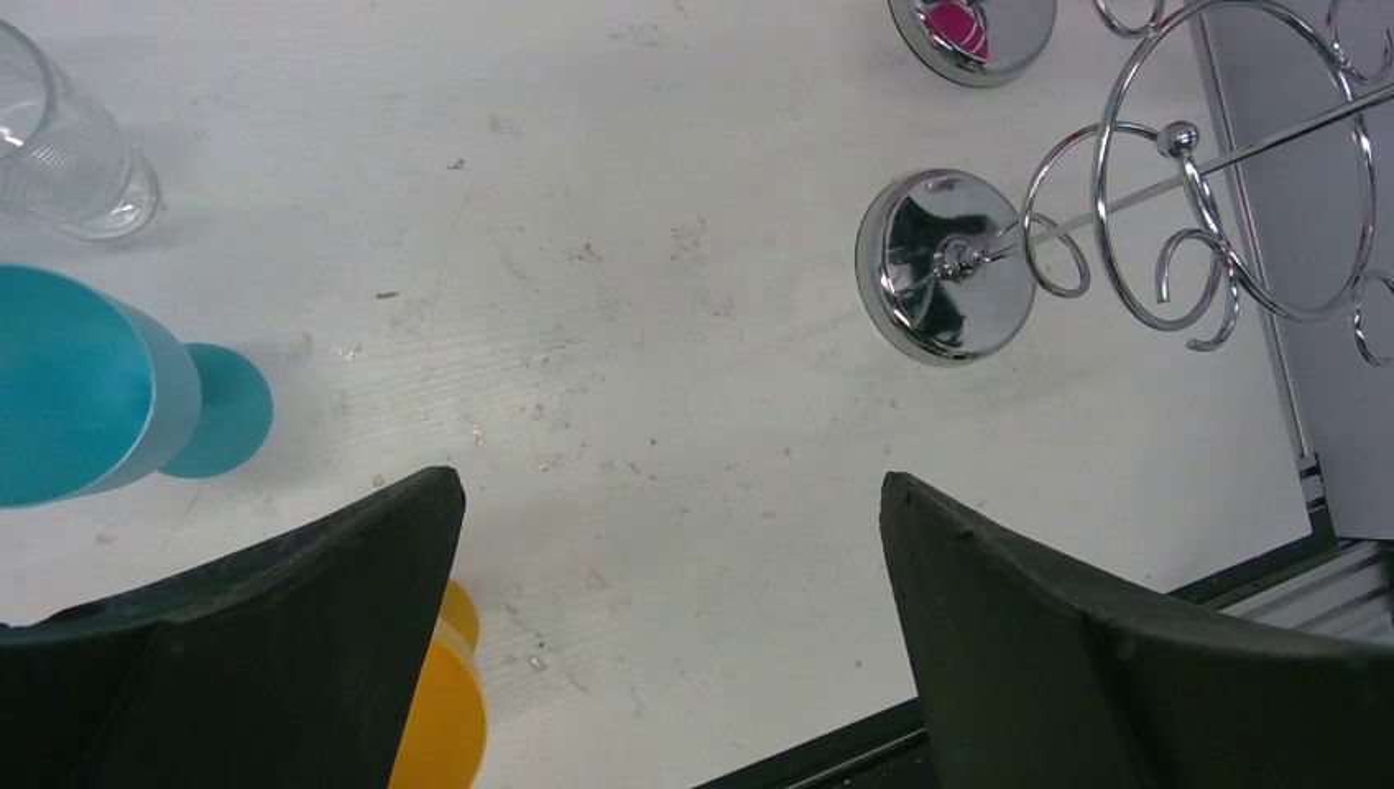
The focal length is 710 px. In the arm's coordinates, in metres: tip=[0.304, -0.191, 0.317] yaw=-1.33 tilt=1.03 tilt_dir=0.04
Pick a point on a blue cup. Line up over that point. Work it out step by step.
Blue cup: pixel (129, 403)
Spot straight below the gripper: (533, 481)
Gap right in the image: about -0.186 m
Gap up in the image: about 0.032 m
Image right, in the arm's axes = (cos(yaw), sin(yaw)) = (cos(-1.33), sin(-1.33)) = (0.238, -0.971)
Image up, in the arm's axes = (-sin(yaw), cos(yaw)) = (0.971, 0.238)
Move = gap right * image right + gap up * image up = -0.186 * (0.238, -0.971) + 0.032 * (0.971, 0.238) = (-0.013, 0.188) m
Target = tip + move = (0.304, -0.191) + (-0.013, 0.188) = (0.291, -0.003) m
Length of the move = sqrt((-0.013)^2 + 0.188^2) = 0.188 m
Lined up before the move (within 0.02 m)? 0.188 >= 0.02, so no
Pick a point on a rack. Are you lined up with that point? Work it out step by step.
Rack: pixel (950, 275)
Spot straight below the gripper: (533, 481)
Gap right in the image: about 0.287 m
Gap up in the image: about 0.151 m
Image right, in the arm's axes = (cos(yaw), sin(yaw)) = (cos(-1.33), sin(-1.33)) = (0.238, -0.971)
Image up, in the arm's axes = (-sin(yaw), cos(yaw)) = (0.971, 0.238)
Move = gap right * image right + gap up * image up = 0.287 * (0.238, -0.971) + 0.151 * (0.971, 0.238) = (0.215, -0.243) m
Target = tip + move = (0.304, -0.191) + (0.215, -0.243) = (0.519, -0.434) m
Length of the move = sqrt(0.215^2 + (-0.243)^2) = 0.324 m
Lined up (within 0.02 m)? 0.324 >= 0.02, so no
